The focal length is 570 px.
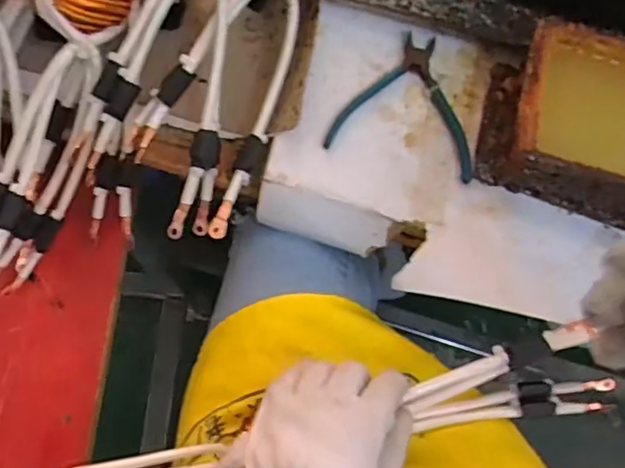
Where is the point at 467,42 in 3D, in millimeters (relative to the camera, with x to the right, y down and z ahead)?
(146, -181, 540)

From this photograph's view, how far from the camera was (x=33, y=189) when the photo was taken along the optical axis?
1.612ft

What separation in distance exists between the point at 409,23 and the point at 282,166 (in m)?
0.188

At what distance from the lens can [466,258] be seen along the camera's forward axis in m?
0.478

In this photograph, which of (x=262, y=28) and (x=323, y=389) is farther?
(x=262, y=28)

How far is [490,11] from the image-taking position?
1.793ft

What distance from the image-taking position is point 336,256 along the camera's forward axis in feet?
1.732

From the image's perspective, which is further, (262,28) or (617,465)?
(617,465)

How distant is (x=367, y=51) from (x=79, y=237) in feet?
1.029

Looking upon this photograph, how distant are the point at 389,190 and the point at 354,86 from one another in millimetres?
107

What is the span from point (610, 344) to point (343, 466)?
15.0cm

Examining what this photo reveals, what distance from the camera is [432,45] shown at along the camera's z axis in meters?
0.525

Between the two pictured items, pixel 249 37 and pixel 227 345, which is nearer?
pixel 227 345

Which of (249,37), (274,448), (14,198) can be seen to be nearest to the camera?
(274,448)

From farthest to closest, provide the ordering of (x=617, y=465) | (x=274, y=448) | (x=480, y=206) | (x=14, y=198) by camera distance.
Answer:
(x=617, y=465) → (x=480, y=206) → (x=14, y=198) → (x=274, y=448)

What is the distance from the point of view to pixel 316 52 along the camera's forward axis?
52.6 cm

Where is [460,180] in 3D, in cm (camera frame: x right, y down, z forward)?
(12.6, -4.5, 48.6)

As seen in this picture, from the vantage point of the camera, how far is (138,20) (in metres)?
0.457

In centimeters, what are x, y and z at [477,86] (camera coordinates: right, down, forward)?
(15.1, -13.6, 52.4)

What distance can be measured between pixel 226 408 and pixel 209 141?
0.697 feet

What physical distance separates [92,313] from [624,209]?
1.512 feet

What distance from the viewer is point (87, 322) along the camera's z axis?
1.643 feet

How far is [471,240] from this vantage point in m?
0.483
